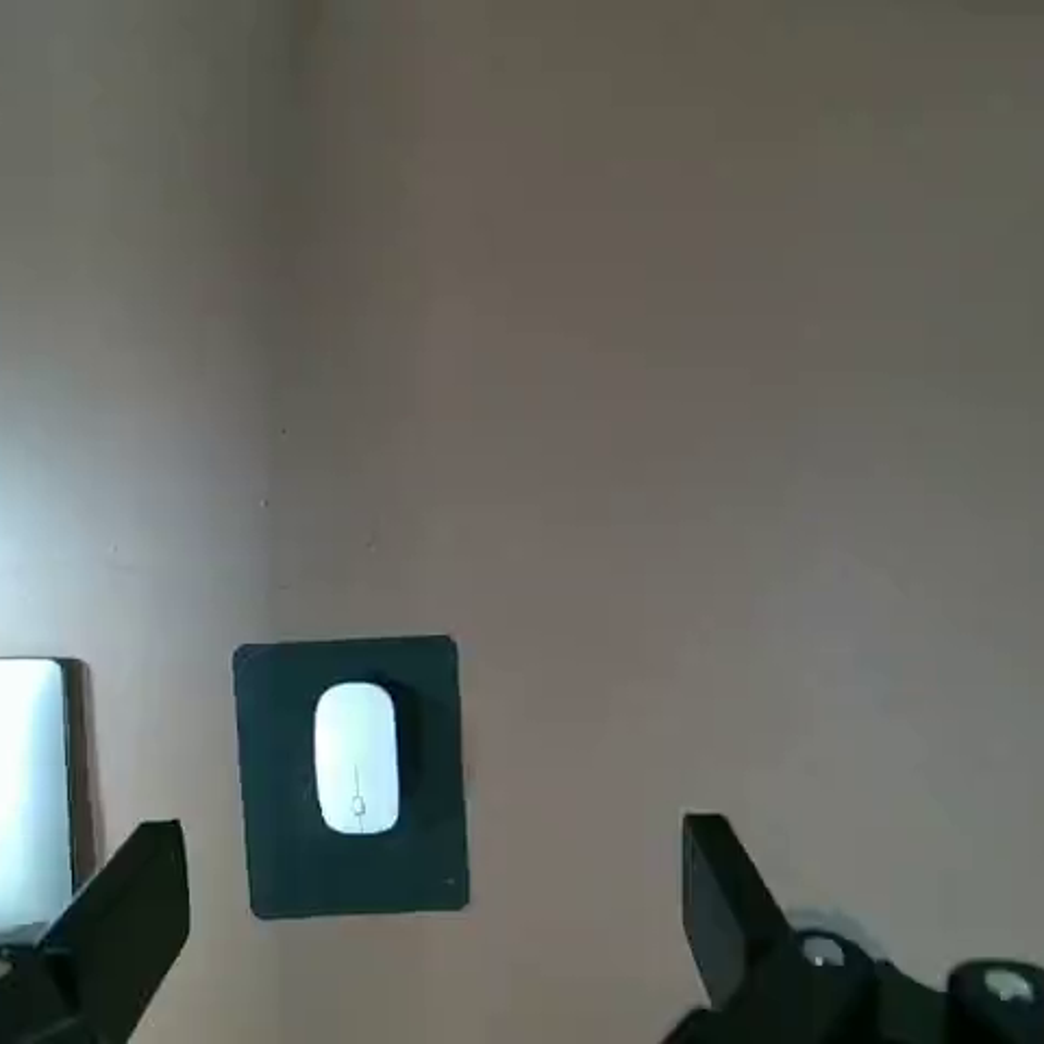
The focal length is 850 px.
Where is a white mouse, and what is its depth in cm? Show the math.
Pixel: (357, 727)
Edges: (352, 684), (360, 833)
Span in the image = √((360 - 352)² + (833 - 684)²) = 149 px
Real span ≈ 10.7 cm
Distance from the camera = focal length × real span / span in the image = 850 × 10.7 / 149 = 61.0 cm
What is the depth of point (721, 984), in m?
0.113
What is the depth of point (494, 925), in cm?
62.9
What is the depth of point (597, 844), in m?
0.626
